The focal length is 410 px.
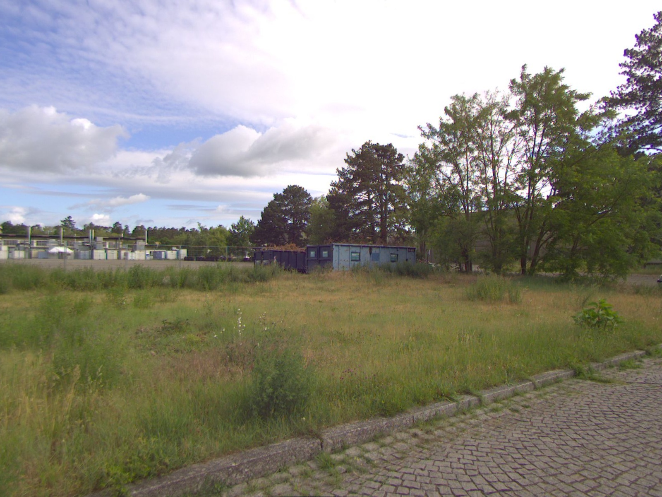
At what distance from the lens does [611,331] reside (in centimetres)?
727

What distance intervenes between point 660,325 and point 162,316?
10019 mm

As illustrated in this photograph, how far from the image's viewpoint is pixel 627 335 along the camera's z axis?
729 cm

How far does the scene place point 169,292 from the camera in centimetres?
1299

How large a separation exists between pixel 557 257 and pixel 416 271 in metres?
6.31

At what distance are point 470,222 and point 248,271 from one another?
12.1 metres

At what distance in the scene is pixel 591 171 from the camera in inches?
710

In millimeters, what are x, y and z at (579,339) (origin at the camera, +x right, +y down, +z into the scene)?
(3918, 1384, 6619)

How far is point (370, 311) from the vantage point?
9.87 metres

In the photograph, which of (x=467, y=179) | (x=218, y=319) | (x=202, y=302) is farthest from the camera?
(x=467, y=179)

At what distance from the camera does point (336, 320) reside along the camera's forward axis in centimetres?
890

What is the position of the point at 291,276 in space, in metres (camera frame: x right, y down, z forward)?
(-1.63, 1.12, 16.85)

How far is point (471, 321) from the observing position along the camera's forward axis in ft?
28.8

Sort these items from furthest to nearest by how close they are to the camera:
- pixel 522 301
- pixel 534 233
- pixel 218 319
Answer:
pixel 534 233 → pixel 522 301 → pixel 218 319

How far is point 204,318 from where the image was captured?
8202 mm

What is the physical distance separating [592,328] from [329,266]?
13.3m

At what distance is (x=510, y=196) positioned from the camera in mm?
18278

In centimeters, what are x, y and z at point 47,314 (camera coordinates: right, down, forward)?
(-493, 110, 684)

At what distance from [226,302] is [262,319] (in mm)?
2389

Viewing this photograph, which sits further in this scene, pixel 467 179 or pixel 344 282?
pixel 467 179

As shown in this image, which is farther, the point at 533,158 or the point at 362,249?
the point at 362,249

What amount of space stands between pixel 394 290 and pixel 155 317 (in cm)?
875

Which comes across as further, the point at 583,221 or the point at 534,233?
the point at 534,233
